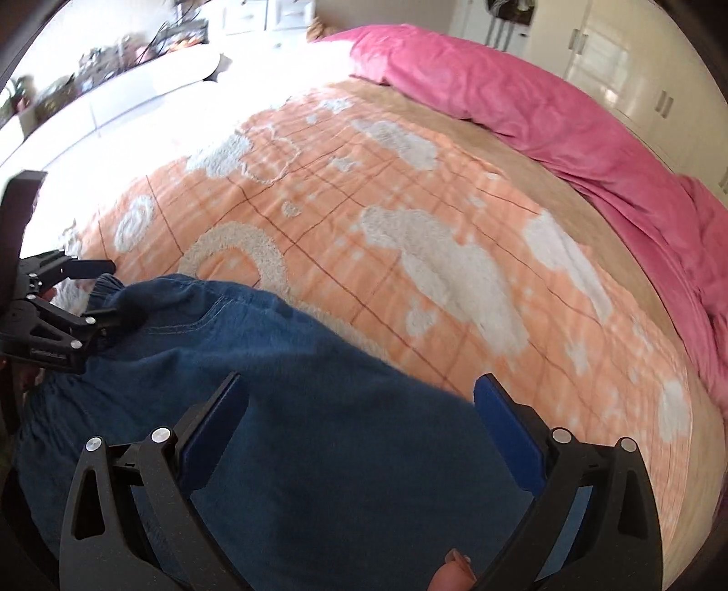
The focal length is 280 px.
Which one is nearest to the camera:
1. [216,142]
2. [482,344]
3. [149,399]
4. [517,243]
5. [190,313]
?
[149,399]

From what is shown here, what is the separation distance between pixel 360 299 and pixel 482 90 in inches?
20.55

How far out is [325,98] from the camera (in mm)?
411

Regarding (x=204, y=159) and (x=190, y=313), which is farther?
(x=204, y=159)

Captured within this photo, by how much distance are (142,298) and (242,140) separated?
0.256 metres

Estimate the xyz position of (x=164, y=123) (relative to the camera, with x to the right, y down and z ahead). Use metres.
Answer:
(-0.352, -0.313, 0.329)

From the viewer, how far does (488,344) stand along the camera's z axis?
191 mm

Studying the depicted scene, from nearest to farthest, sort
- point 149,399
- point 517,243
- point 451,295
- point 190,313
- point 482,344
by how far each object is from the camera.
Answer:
1. point 149,399
2. point 190,313
3. point 482,344
4. point 451,295
5. point 517,243

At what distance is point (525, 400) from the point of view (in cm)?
16.8

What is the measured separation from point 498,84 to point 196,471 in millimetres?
661

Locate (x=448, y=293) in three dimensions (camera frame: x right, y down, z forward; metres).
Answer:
(0.068, -0.004, 0.212)

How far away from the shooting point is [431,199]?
0.275 meters

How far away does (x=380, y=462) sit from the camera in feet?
0.440

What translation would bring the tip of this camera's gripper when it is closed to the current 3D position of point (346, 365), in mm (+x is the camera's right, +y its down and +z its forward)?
(-10, 1, 26)

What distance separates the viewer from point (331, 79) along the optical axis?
506mm

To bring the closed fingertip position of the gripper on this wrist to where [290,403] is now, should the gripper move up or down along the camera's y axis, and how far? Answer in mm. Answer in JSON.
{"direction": "down", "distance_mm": 19}

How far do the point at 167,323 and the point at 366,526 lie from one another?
172 millimetres

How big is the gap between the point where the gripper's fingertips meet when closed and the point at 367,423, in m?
0.036

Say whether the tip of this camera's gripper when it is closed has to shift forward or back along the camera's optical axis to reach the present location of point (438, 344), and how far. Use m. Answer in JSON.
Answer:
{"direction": "forward", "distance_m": 0.059}

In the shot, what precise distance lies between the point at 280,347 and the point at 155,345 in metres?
0.085

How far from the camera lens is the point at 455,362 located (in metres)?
0.183

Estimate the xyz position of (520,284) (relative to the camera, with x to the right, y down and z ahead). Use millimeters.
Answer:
(145, -13, 226)

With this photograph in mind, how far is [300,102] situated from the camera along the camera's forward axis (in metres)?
0.388

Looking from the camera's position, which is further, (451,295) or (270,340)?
(451,295)

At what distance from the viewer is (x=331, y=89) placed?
45.2 cm
